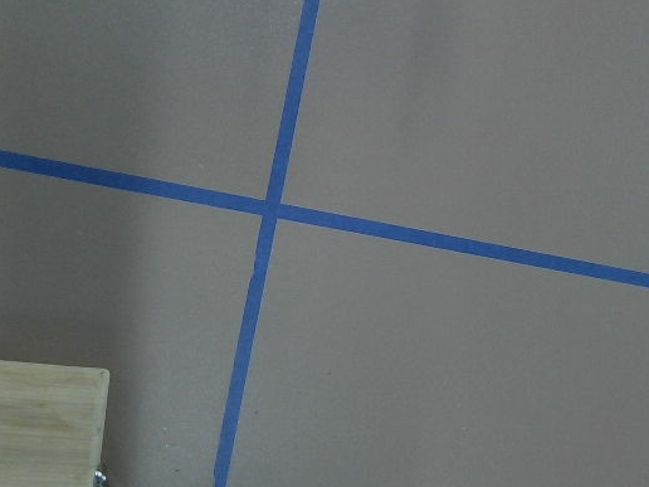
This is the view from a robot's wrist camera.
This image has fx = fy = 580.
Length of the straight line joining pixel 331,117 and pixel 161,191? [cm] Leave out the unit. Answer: 12.0
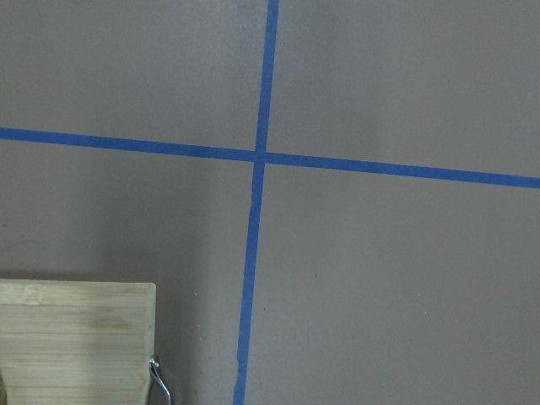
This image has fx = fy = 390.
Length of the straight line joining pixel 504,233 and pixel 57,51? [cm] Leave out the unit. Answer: 44.2
